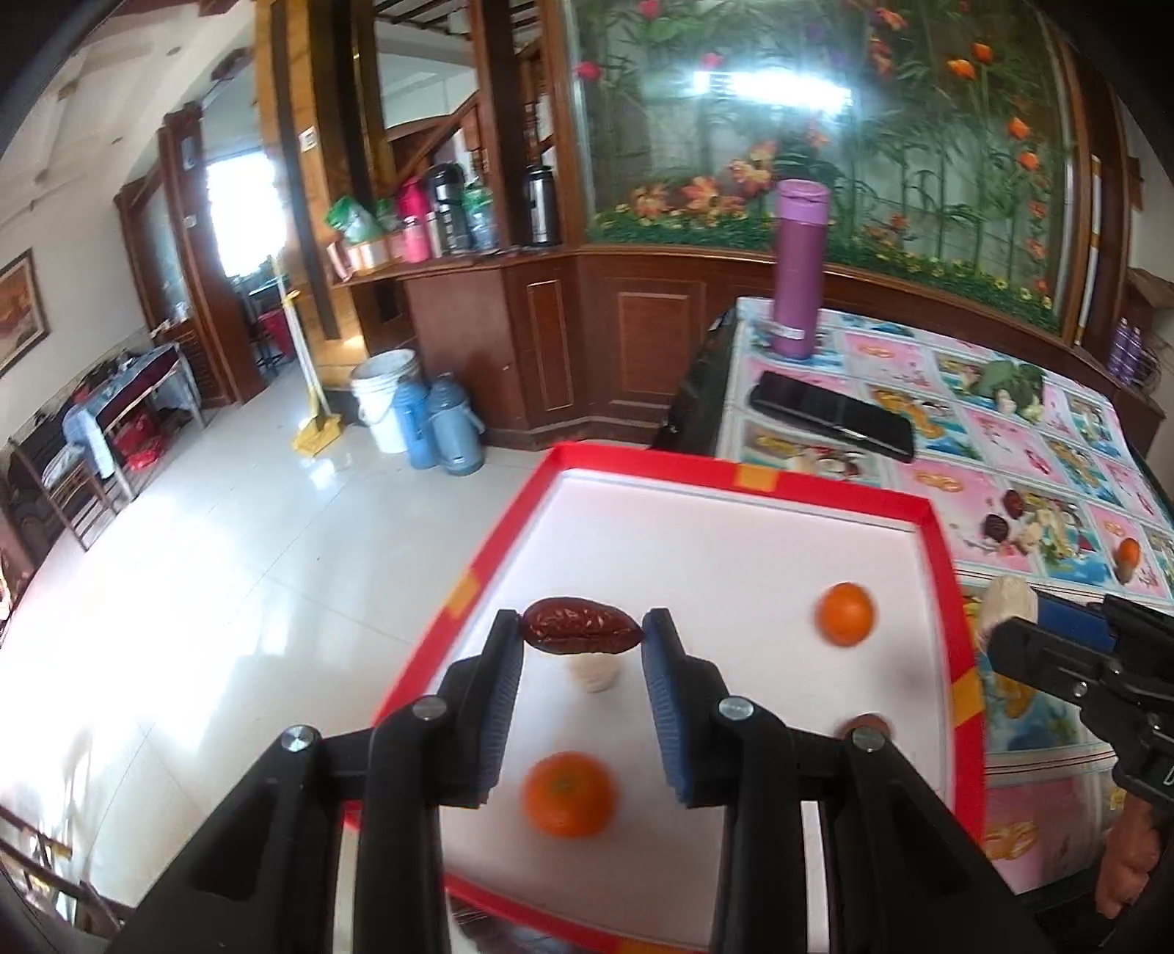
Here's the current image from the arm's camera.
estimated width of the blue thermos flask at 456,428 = 0.172m.
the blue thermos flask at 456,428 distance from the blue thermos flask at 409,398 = 0.215m.
